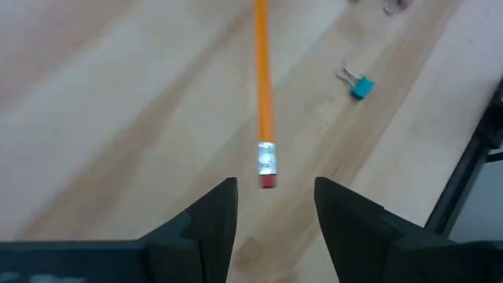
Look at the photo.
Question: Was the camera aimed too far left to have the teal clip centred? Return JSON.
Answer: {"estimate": "yes"}

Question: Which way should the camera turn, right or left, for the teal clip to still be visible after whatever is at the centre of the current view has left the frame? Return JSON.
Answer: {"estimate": "right"}

